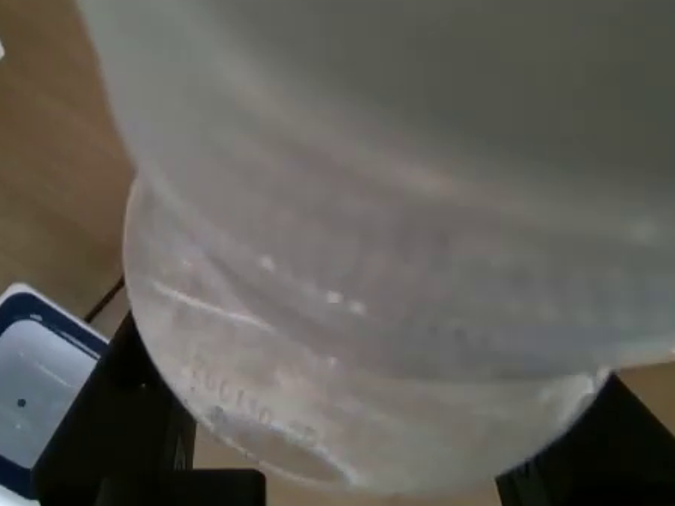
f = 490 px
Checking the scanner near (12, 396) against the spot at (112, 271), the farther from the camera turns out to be the spot at (112, 271).
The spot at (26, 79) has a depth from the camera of 33.6 cm.
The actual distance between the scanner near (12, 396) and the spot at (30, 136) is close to 18.0 cm.
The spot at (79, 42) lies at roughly 36.5 cm from the camera.
